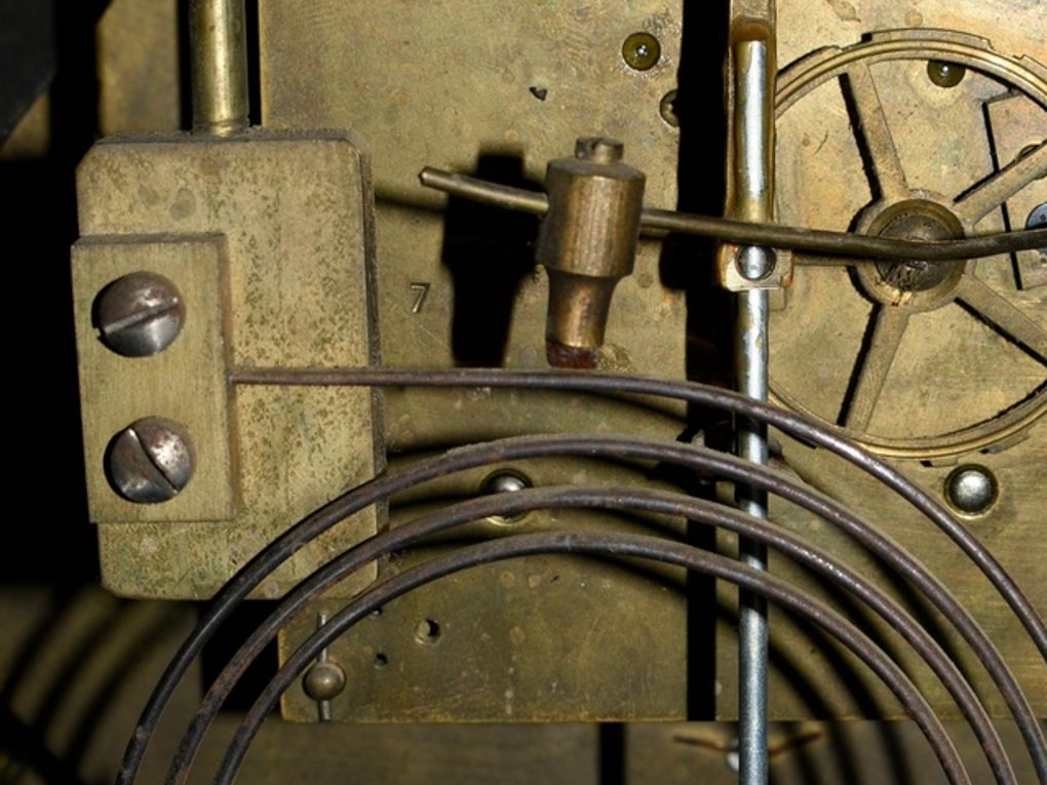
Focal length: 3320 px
Taking depth into account, what's the distance between the brass gear near (963, 219) and the brass movement plate near (571, 83)? (Unit: centimetres) Just the number.

4.7

Estimate the real-world distance between the brass block near (271, 325) and the brass count wheel near (939, 188). (Unit: centimetres) Just the number.

8.4

What is the true 3D distance from pixel (56, 517) to pixel (896, 32)? (Unit: centimetres) Just the number.

12.9

Estimate how far from the lens the brass count wheel near (939, 188) is. (Unit: centimetres) Just the number.

37.9

Is the brass gear nearer than 30cm to the camera or not? True or false?

False

How far from the camera would you say the brass block near (271, 325) is? (Unit: centimetres) Just the number.

34.0

